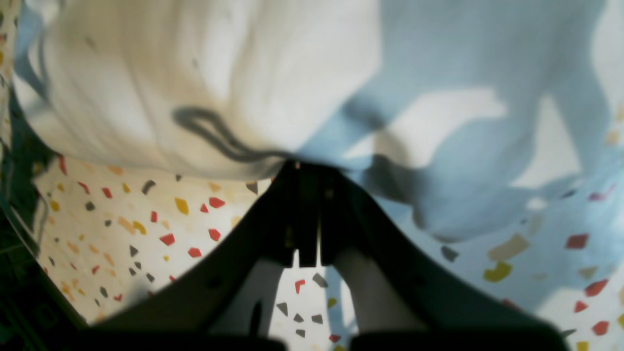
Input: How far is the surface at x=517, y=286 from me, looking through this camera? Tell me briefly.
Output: The camera sees the surface at x=517, y=286 at a depth of 15cm.
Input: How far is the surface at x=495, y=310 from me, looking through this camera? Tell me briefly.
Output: The camera sees the surface at x=495, y=310 at a depth of 5cm.
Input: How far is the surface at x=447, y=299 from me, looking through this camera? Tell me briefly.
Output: The camera sees the surface at x=447, y=299 at a depth of 5cm.
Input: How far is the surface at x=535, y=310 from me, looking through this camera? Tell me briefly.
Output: The camera sees the surface at x=535, y=310 at a depth of 15cm.
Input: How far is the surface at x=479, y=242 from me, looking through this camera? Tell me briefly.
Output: The camera sees the surface at x=479, y=242 at a depth of 15cm.
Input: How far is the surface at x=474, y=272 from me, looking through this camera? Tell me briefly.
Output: The camera sees the surface at x=474, y=272 at a depth of 15cm.
